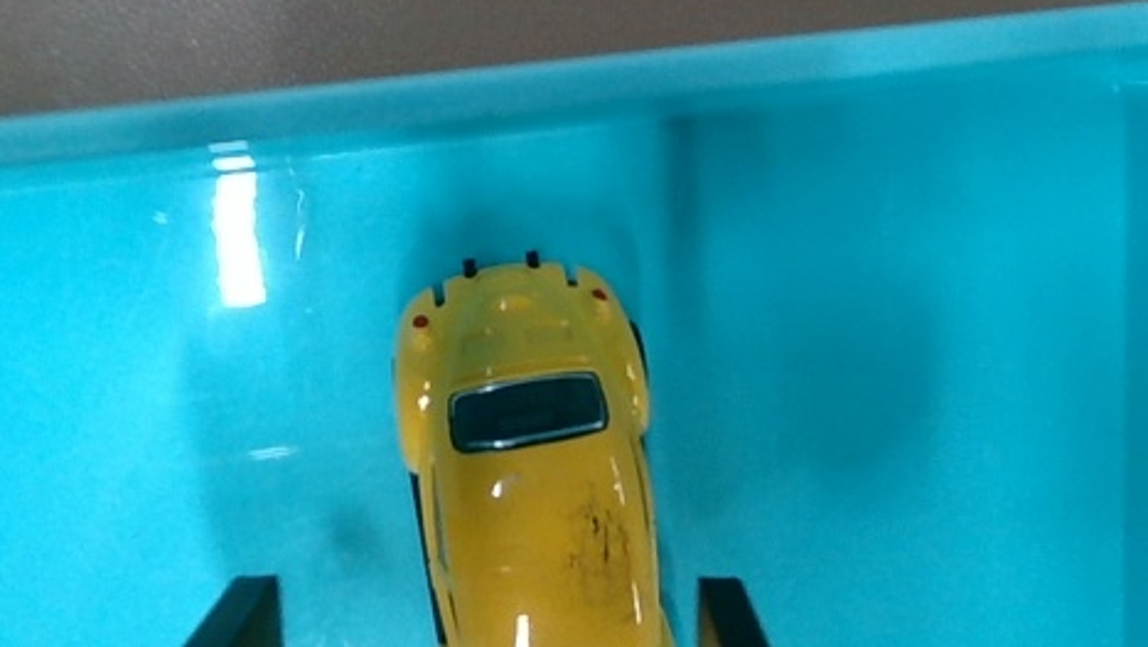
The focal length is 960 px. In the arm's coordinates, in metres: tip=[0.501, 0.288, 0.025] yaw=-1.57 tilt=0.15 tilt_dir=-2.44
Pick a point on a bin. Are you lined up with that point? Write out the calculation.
Bin: pixel (52, 463)
Spot straight below the gripper: (488, 614)
Offset right in the image ≈ -0.079 m
Offset up in the image ≈ 0.022 m
Image right, in the arm's axes = (cos(yaw), sin(yaw)) = (cos(-1.57), sin(-1.57)) = (0.001, -1.000)
Image up, in the arm's axes = (-sin(yaw), cos(yaw)) = (1.000, 0.001)
Move = offset right × image right + offset up × image up = -0.079 × (0.001, -1.000) + 0.022 × (1.000, 0.001) = (0.022, 0.079) m
New position = tip + move = (0.501, 0.288) + (0.022, 0.079) = (0.523, 0.367) m
Length of the move = √(0.022² + 0.079²) = 0.082 m
Lined up (within 0.02 m)? 0.082 ≥ 0.02, so no
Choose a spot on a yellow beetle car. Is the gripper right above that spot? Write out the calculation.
Yellow beetle car: pixel (537, 535)
Spot straight below the gripper: (488, 614)
Offset right in the image ≈ 0.008 m
Offset up in the image ≈ 0.023 m
Image right, in the arm's axes = (cos(yaw), sin(yaw)) = (cos(-1.57), sin(-1.57)) = (0.001, -1.000)
Image up, in the arm's axes = (-sin(yaw), cos(yaw)) = (1.000, 0.001)
Move = offset right × image right + offset up × image up = 0.008 × (0.001, -1.000) + 0.023 × (1.000, 0.001) = (0.023, -0.008) m
New position = tip + move = (0.501, 0.288) + (0.023, -0.008) = (0.524, 0.280) m
Length of the move = √(0.023² + (-0.008)²) = 0.024 m
Lined up (within 0.02 m)? 0.024 ≥ 0.02, so no
